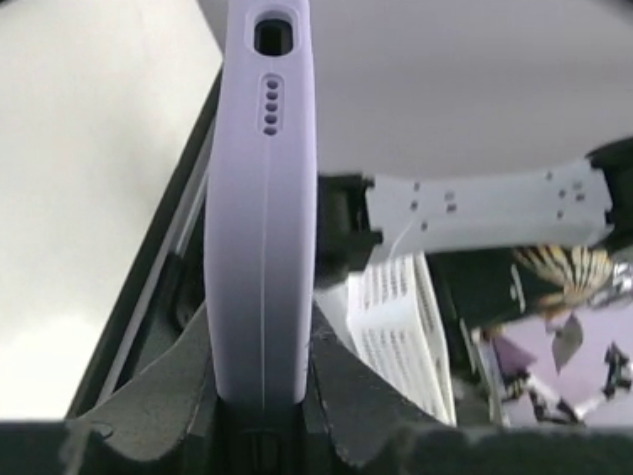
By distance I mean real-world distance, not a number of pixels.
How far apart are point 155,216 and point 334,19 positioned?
357 millimetres

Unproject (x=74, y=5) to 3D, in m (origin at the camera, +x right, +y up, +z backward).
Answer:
(-0.175, 0.168, -0.465)

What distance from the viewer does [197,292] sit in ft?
1.766

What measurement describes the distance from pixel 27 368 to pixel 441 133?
0.624 metres

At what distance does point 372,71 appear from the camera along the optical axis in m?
0.792

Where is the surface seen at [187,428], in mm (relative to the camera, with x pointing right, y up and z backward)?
(-15, -22, -75)

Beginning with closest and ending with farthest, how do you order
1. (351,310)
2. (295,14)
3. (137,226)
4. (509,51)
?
(295,14) < (137,226) < (509,51) < (351,310)

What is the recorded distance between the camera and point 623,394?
3.653m

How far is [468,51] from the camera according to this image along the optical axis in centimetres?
76.8

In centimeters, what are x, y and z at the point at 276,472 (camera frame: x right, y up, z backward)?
(-0.6, -3.4, -9.6)

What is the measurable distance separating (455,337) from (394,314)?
1148mm

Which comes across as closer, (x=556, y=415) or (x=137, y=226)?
(x=137, y=226)

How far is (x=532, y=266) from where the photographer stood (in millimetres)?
1966

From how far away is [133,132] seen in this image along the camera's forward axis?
0.509 metres

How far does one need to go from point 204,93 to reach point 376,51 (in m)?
0.227

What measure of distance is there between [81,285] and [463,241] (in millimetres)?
295

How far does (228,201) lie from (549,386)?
3.840 metres

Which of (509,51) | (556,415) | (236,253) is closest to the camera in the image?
(236,253)

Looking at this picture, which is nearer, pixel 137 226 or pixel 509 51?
pixel 137 226

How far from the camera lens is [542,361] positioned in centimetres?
360.7

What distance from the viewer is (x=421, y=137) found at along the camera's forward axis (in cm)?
85.2

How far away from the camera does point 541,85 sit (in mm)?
792
